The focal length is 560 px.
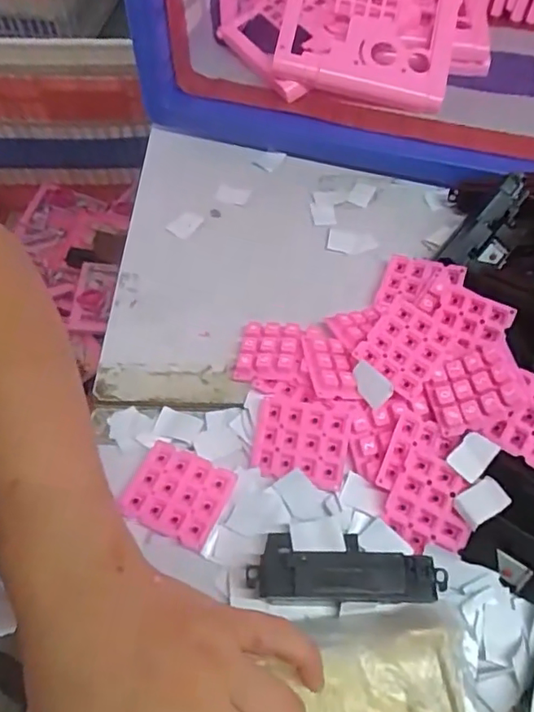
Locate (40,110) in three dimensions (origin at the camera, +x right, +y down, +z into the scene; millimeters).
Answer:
(-475, -518, 1173)

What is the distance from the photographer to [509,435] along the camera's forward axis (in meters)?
0.343

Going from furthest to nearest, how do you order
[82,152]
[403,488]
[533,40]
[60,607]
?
[82,152], [533,40], [403,488], [60,607]

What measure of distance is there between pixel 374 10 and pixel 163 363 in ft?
1.288

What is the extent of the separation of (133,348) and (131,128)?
3.046ft

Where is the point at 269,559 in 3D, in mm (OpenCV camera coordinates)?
(2, 114, 326)

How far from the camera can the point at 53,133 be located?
1220 millimetres

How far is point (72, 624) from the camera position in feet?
0.825

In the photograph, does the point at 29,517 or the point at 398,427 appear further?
the point at 398,427

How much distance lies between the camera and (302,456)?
0.368m

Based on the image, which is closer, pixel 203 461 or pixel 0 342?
pixel 0 342

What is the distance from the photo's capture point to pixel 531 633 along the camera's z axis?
317mm

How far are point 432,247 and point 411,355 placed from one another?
0.135 meters

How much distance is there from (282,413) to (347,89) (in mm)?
324

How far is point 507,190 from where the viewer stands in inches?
16.85

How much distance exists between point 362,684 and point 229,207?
1.203ft

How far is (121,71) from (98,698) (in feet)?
3.631

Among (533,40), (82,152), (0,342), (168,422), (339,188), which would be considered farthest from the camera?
(82,152)

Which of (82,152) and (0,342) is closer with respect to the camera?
(0,342)

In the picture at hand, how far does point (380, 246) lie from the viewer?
0.468 metres

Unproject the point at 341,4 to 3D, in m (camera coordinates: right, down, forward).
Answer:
(0.074, -0.347, 0.534)

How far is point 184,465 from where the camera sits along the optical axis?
0.369m

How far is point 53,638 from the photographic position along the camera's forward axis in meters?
0.251
